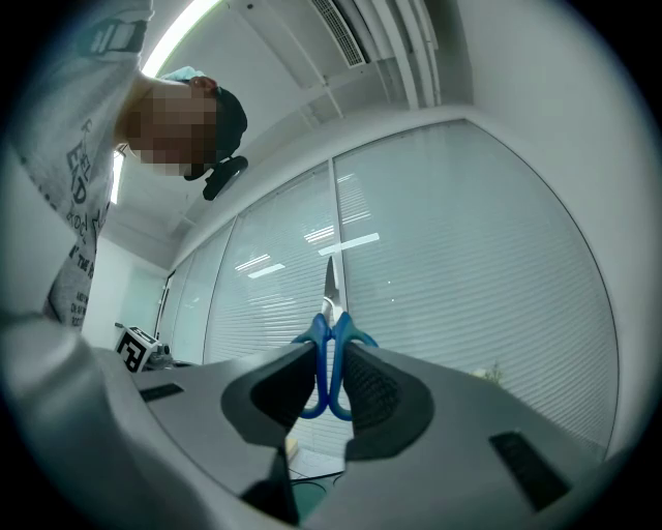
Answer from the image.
depth margin pixel x=290, y=166 over pixel x=374, y=125: 0.31 meters
pixel x=320, y=290 distance from lens: 0.65 meters
pixel x=342, y=274 camera distance: 0.61 meters
pixel x=232, y=252 distance to camera: 1.16 meters
more remote of pixel x=235, y=306 and pixel x=360, y=285: Pixel x=235, y=306
real distance pixel x=374, y=125 to pixel x=232, y=252: 1.61 meters
